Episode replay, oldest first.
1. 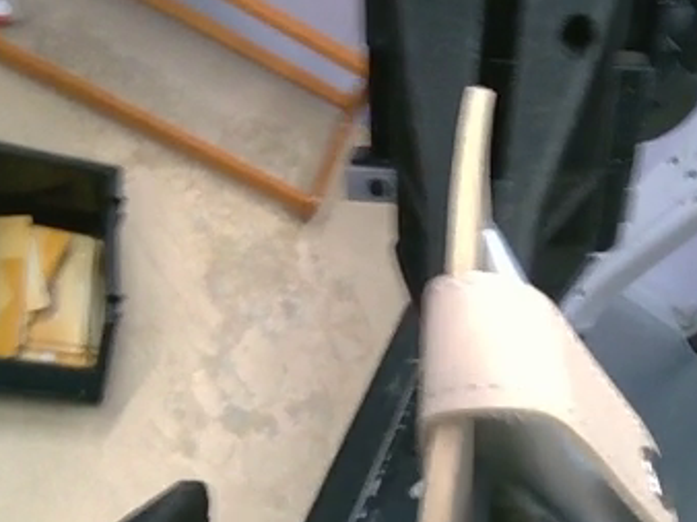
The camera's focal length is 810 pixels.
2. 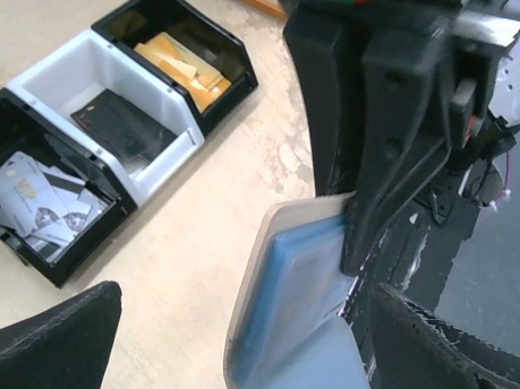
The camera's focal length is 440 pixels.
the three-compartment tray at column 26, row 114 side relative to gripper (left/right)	left
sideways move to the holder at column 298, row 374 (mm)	22 right
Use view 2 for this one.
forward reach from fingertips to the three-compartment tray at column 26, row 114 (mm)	309
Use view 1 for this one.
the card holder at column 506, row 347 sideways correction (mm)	23 right
